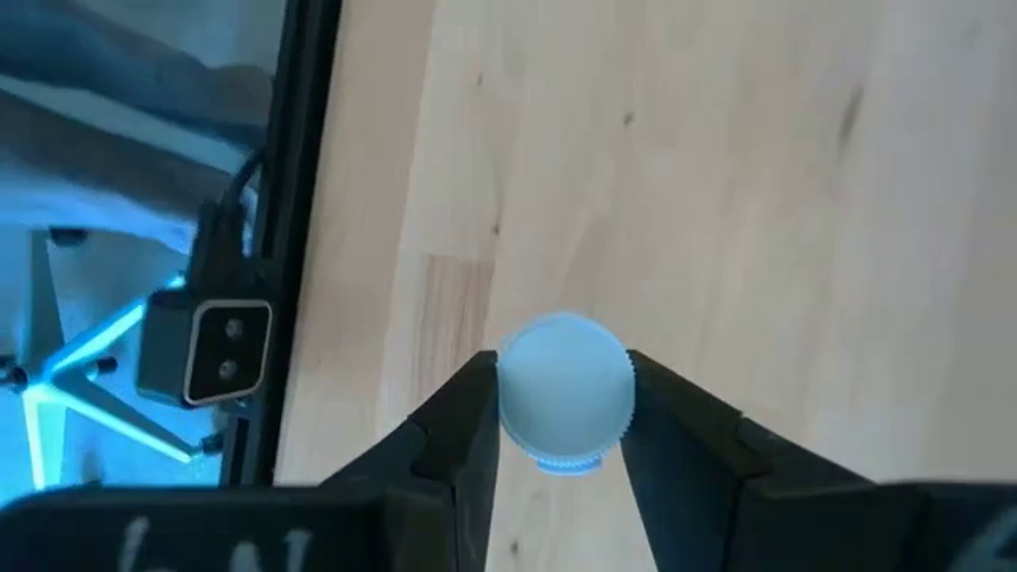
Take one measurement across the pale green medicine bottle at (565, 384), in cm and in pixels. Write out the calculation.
Real size ≈ 3.0 cm
Edges: (565, 313), (565, 475)
Apparent size = 475 − 313 = 162 px
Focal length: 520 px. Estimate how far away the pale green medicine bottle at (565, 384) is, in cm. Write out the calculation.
Distance from the camera = focal length × real size / apparent size = 520 × 3.0 / 162 = 9.6 cm
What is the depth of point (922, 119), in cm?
20.4
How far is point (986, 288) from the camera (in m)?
0.201
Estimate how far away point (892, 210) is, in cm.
20.7
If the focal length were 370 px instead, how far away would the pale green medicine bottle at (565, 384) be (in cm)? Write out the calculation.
Distance from the camera = focal length × real size / apparent size = 370 × 3.0 / 162 = 6.9 cm
